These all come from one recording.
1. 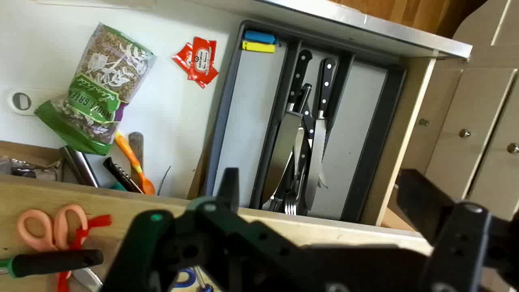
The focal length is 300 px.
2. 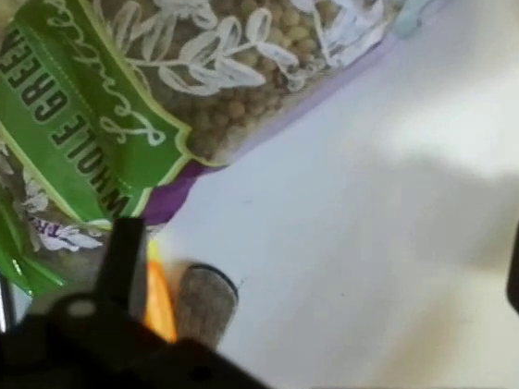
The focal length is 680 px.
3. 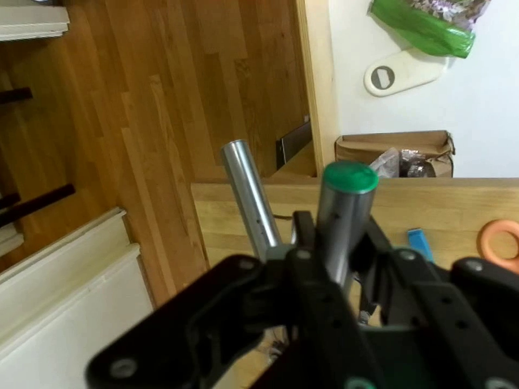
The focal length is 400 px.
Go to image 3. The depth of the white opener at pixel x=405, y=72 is 52 cm.
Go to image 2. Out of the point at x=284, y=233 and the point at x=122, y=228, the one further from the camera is the point at x=284, y=233.
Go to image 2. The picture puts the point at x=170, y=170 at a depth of 23 cm.
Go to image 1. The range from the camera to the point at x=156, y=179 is 60 cm.
